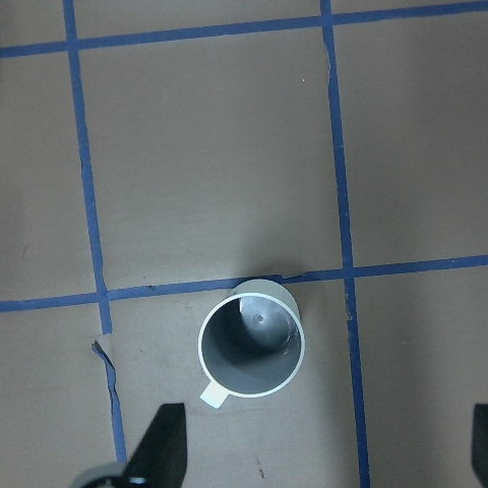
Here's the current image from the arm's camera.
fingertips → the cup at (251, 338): 30.5cm
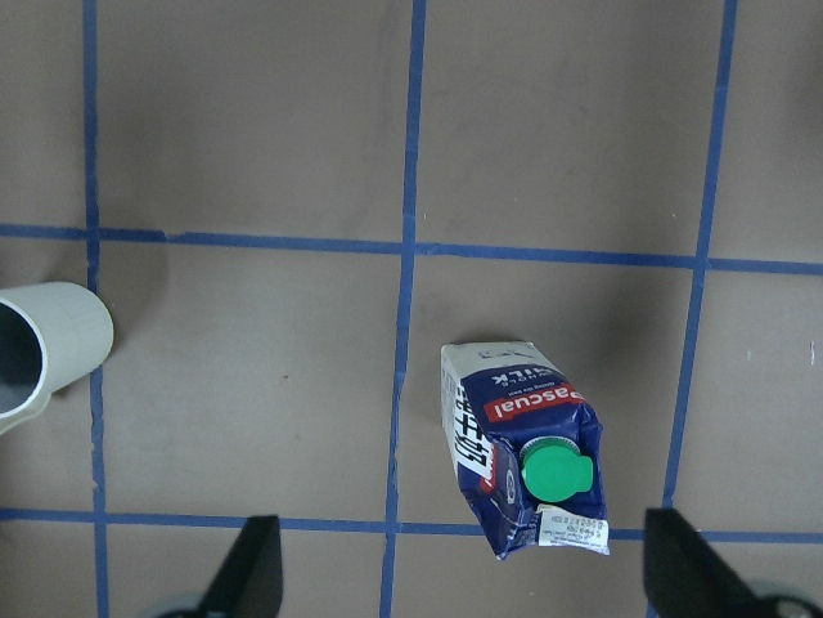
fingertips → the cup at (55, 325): 35.0cm
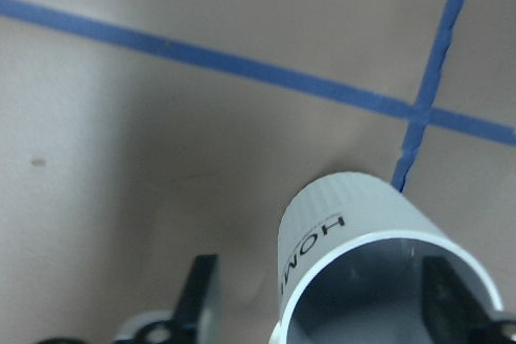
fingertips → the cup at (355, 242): 2.1cm
